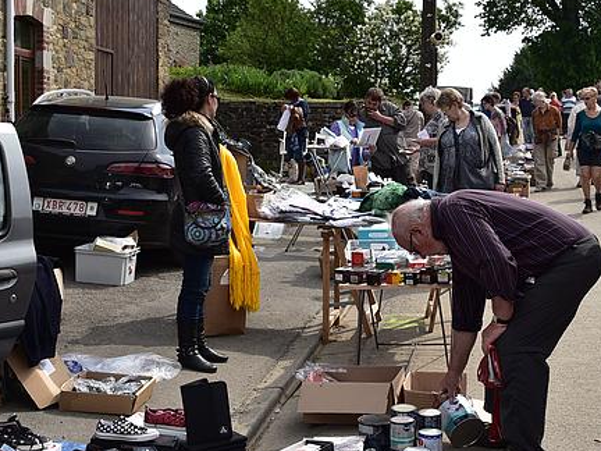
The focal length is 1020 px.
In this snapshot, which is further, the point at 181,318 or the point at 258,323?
the point at 258,323

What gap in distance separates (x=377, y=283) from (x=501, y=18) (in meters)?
42.7

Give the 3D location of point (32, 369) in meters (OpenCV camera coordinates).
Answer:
(-1.67, 0.90, 6.54)

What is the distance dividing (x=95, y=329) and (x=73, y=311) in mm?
739

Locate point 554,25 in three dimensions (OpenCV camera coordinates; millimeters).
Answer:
(12001, -9446, 47193)

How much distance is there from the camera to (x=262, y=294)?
1053 cm

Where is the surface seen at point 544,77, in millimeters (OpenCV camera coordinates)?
(11506, -6986, 47146)

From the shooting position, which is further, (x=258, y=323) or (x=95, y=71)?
(x=95, y=71)

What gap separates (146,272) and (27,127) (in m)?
2.00

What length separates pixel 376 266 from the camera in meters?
7.51

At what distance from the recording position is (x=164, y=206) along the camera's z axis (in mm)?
10531

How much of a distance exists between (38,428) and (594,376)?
385 centimetres

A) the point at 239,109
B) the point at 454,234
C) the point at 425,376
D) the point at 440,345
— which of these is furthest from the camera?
the point at 239,109

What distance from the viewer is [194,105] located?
24.3ft

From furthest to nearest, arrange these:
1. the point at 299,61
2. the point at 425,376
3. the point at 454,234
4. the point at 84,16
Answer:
the point at 299,61 → the point at 84,16 → the point at 425,376 → the point at 454,234

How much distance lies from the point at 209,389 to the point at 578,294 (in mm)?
1978

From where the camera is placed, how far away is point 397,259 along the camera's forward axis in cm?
755

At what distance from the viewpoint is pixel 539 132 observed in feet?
68.1

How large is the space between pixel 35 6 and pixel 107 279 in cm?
823

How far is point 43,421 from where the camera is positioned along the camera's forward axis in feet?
20.6

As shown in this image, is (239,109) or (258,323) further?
(239,109)

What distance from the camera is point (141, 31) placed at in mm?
23643

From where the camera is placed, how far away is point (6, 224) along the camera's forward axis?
238 inches
